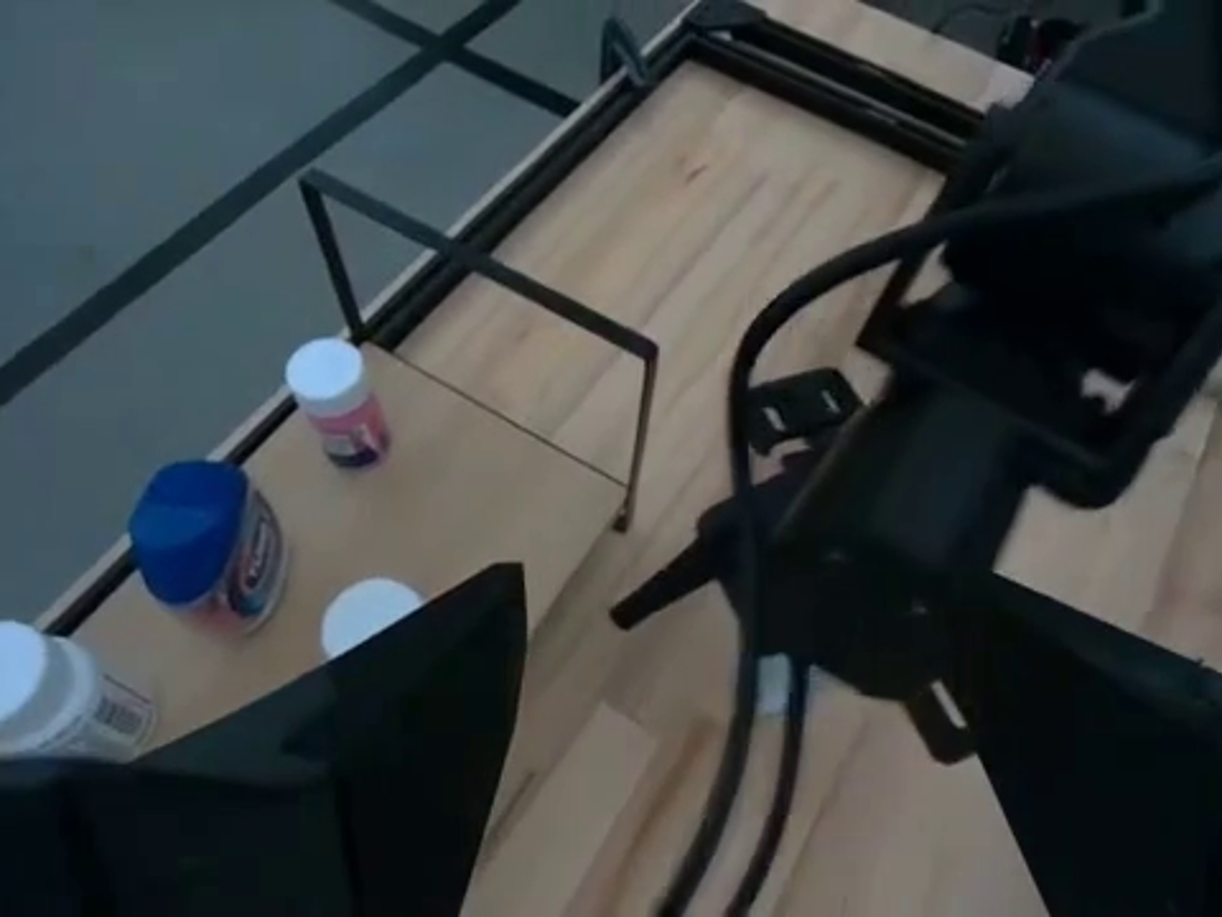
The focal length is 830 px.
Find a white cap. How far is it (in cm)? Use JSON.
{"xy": [375, 602], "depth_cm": 37.3}
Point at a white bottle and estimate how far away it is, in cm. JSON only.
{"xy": [19, 691], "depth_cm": 31.5}
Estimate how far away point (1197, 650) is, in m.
0.52
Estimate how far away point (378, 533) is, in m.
0.46
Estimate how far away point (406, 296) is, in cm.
57.7
